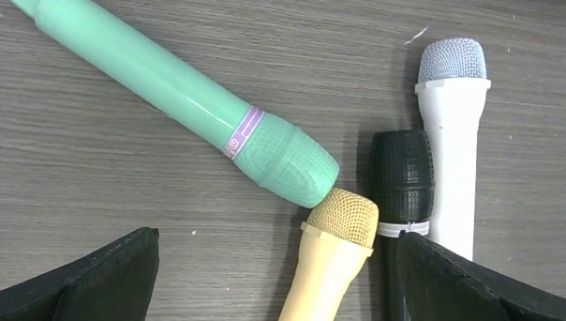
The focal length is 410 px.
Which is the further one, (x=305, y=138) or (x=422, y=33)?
(x=422, y=33)

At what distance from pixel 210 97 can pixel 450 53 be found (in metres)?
0.16

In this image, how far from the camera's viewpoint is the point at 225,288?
0.906 ft

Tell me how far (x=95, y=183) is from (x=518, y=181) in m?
0.32

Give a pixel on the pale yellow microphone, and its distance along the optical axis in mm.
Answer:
(313, 287), 253 mm

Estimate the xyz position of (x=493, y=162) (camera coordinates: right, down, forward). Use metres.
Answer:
(0.170, 0.002, 0.326)

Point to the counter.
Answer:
(27,193)

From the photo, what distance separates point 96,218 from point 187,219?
0.06 metres

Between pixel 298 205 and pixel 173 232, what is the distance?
3.39 inches

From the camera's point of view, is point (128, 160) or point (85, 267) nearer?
point (85, 267)

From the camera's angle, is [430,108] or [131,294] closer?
[131,294]

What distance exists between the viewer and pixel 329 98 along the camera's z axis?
29.8 cm

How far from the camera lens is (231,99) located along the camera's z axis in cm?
25.0

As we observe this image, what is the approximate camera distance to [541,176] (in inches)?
13.18

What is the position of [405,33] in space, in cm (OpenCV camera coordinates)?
(9.3, -9.6, 31.3)

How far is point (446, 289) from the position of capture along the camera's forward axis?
101 mm

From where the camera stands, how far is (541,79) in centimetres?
33.8

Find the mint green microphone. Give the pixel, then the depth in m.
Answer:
(168, 76), 0.243 m

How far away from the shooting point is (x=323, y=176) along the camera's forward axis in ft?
0.82

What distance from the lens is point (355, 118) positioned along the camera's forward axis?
302 mm
